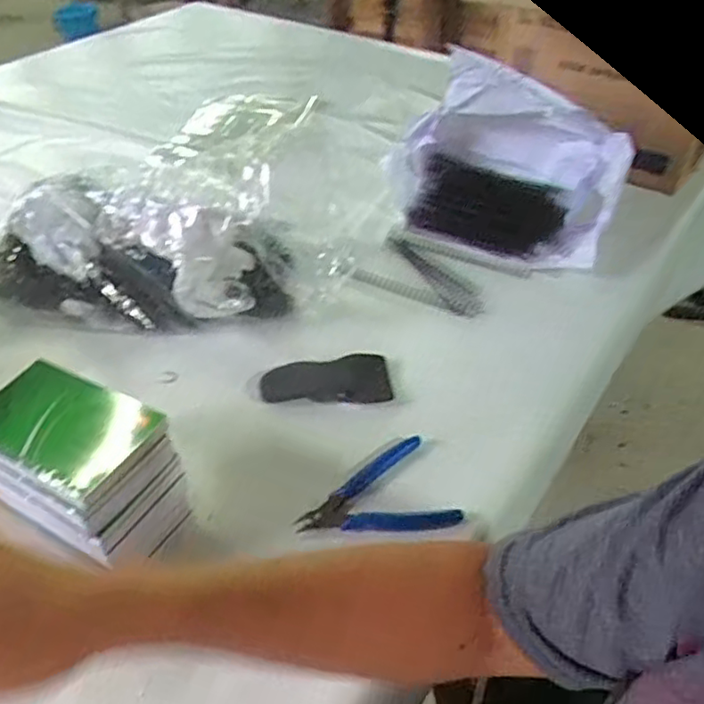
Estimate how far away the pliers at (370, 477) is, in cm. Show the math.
Edge pixels: (297, 518), (464, 518)
Actual span across the line of sight ~ 13.4 cm
Apparent span = 464 - 297 = 167 px
Focal length ~ 650 px
Distance = focal length * actual span / apparent span = 650 * 13.4 / 167 = 52.2 cm
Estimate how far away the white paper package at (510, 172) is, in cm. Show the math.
Edge pixels: (409, 130), (612, 217)
Actual span across the line of sight ~ 25.7 cm
Apparent span = sqrt((612 - 409)**2 + (217 - 130)**2) = 221 px
Distance = focal length * actual span / apparent span = 650 * 25.7 / 221 = 75.6 cm
